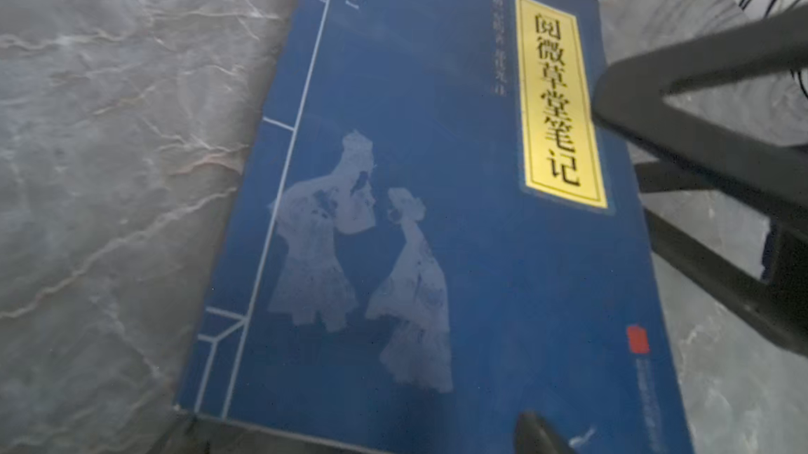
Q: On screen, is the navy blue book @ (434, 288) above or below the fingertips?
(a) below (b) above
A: b
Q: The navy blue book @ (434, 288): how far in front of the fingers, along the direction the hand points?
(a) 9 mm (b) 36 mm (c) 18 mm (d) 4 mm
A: b
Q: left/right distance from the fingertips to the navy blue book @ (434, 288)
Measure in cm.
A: right 1.9 cm
